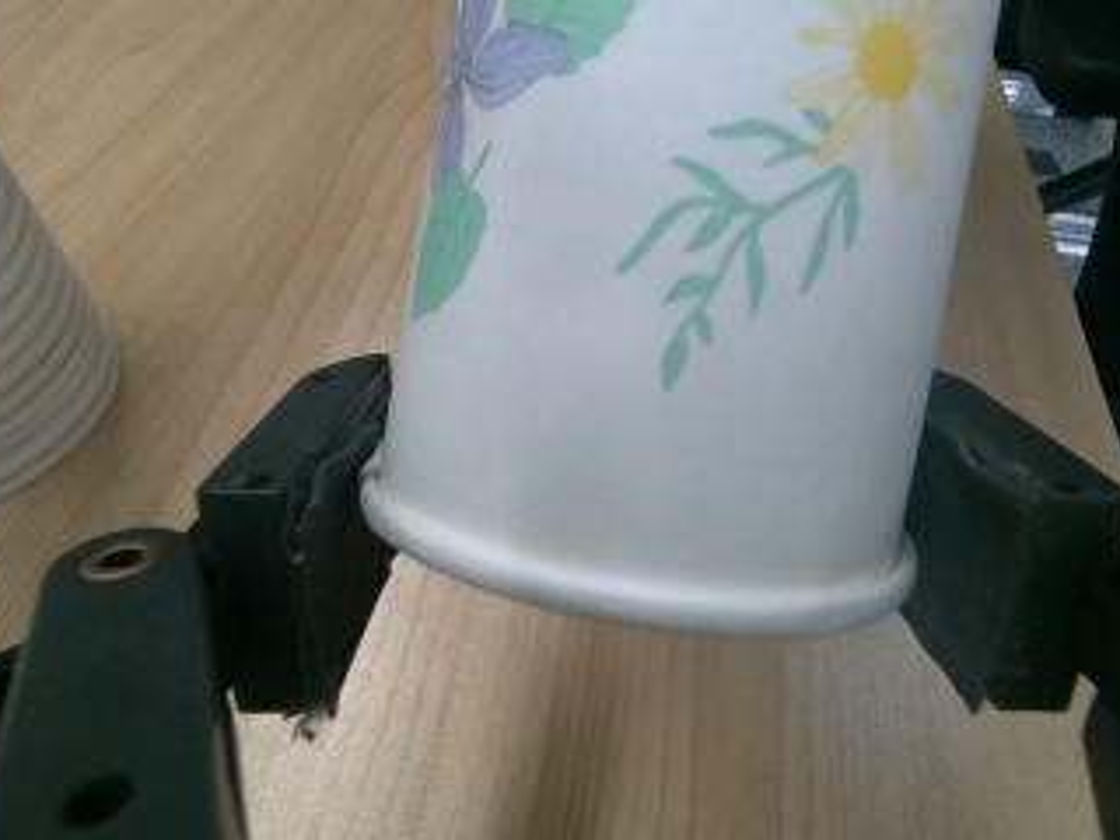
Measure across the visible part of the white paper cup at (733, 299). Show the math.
Real span ≈ 4.6 cm
Edge pixels: (420, 253), (935, 330)
Span in the image = √((935 − 420)² + (330 − 253)²) = 521 px
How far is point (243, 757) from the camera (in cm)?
14.2
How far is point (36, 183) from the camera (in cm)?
23.4
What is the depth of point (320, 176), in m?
0.24
